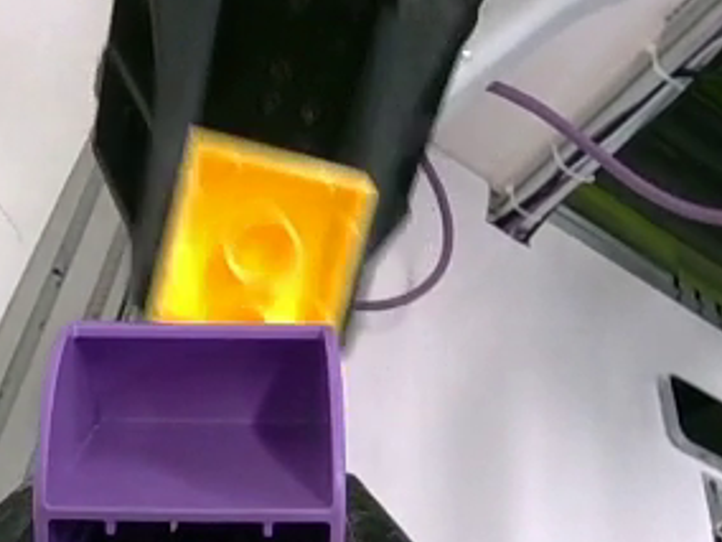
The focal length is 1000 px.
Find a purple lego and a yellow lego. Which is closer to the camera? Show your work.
Purple lego: at (189, 461), depth ~ 12.2 cm
Yellow lego: at (270, 225), depth ~ 17.3 cm
Comparison: 12.2 < 17.3
Answer: purple lego
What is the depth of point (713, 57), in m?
0.739
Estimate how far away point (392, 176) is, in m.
0.195
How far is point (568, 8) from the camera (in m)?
0.507
